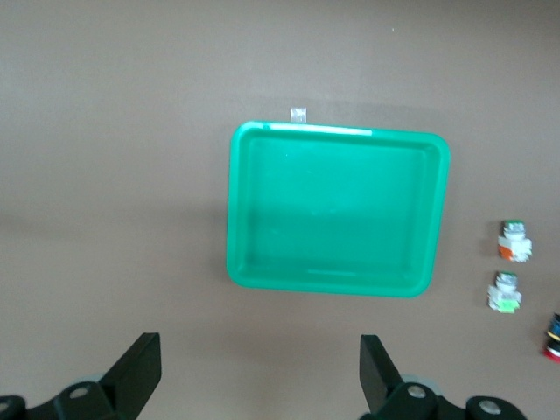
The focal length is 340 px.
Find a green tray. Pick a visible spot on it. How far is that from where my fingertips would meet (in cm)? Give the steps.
Where the fingertips would meet: pixel (261, 342), depth ~ 16.4 cm
Green tray: pixel (335, 207), depth ~ 56.1 cm
Forward = object depth - fingertip depth = 56.1 - 16.4 = 39.7 cm
Right of the fingertips ~ 9.7 cm
Down from the fingertips ~ -7.2 cm
Distance = sqrt(forward**2 + right**2 + down**2) = sqrt(39.7**2 + 9.7**2 + (-7.2)**2) = 41.5 cm
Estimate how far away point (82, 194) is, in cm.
55.6
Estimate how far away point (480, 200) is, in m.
0.557
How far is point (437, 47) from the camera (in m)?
0.508
